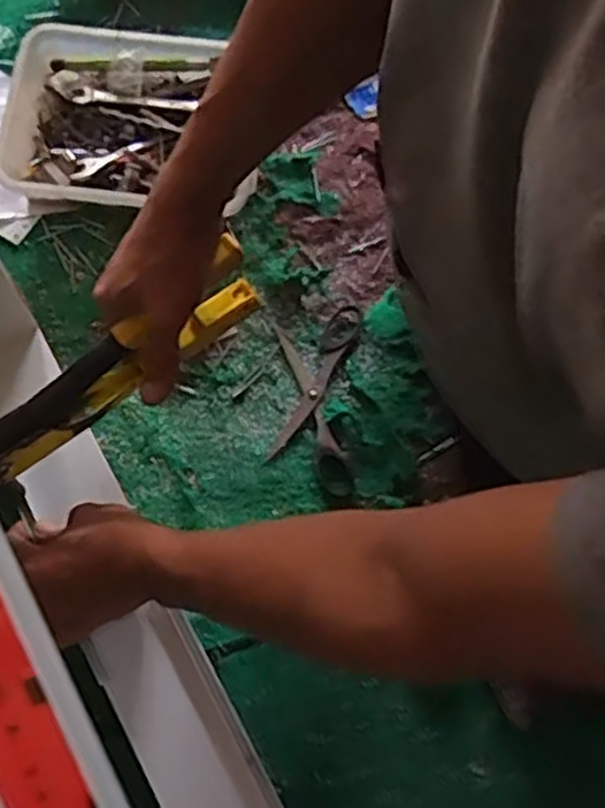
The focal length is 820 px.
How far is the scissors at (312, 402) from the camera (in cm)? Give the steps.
Edges: (346, 305), (336, 499)
Physical span parallel to the image plane ~ 16.4 cm
Span in the image = sqrt((346 - 336)**2 + (499 - 305)**2) = 194 px
Depth = focal length * physical span / span in the image = 820 * 16.4 / 194 = 69.3 cm
